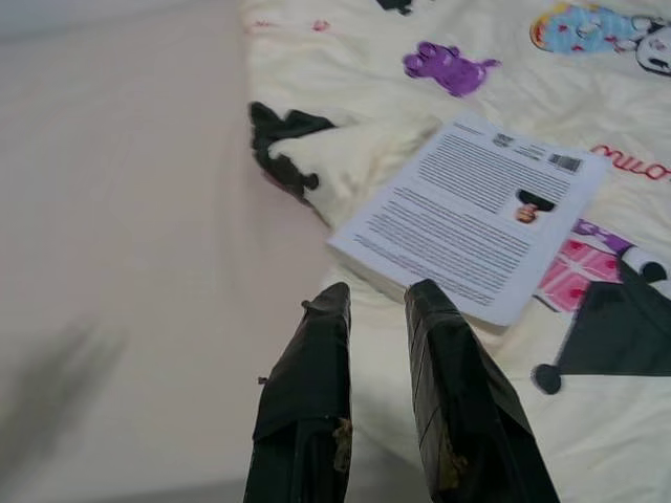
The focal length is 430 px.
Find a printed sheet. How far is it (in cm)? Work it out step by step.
Position in the image: (473, 215)
Edge pixels: (405, 166), (554, 258)
Apparent span = sqrt((554 - 405)^2 + (258 - 166)^2) = 175 px
Real span ≈ 13.8 cm
Depth = focal length * real span / apparent span = 430 * 13.8 / 175 = 33.9 cm
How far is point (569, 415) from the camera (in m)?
0.251
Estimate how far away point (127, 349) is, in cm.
39.8
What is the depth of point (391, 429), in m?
0.278
